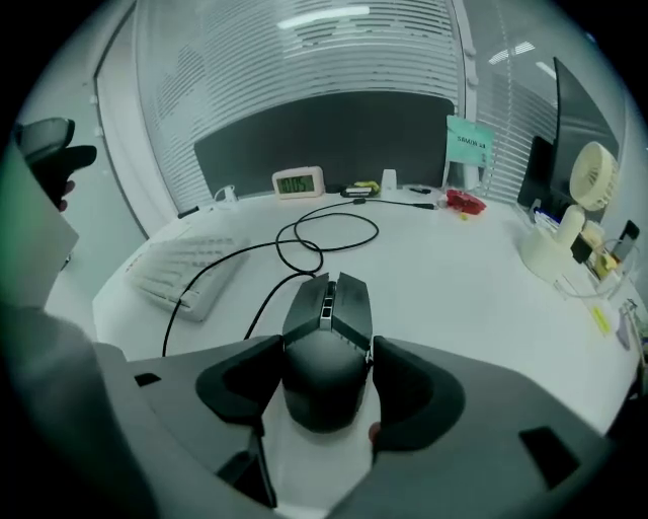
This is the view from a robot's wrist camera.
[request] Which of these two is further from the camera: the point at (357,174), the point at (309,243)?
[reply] The point at (357,174)
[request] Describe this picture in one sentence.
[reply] A gripper holds a black computer mouse over a white desk with a keyboard, a digital clock, a small fan and other items on it, in front of a dark panel and window blinds.
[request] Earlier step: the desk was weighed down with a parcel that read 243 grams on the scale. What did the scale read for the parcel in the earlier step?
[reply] The scale read 243 grams for the parcel.
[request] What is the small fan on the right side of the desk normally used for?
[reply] Blowing air to cool someone
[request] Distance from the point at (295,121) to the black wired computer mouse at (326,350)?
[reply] 492 millimetres
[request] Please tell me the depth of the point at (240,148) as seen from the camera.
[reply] 387 millimetres
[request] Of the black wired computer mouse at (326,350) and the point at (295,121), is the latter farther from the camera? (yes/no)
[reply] Yes
